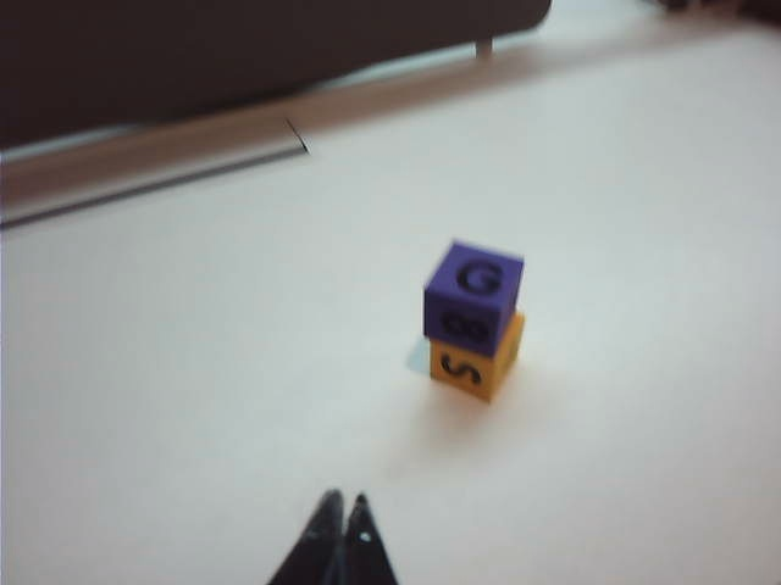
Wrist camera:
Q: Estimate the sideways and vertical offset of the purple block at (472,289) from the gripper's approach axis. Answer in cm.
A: The gripper should go 5.2 cm to the right and 8.4 cm down.
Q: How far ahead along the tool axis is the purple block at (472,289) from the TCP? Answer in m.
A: It's 0.237 m.
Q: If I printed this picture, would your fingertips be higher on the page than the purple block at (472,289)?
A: No.
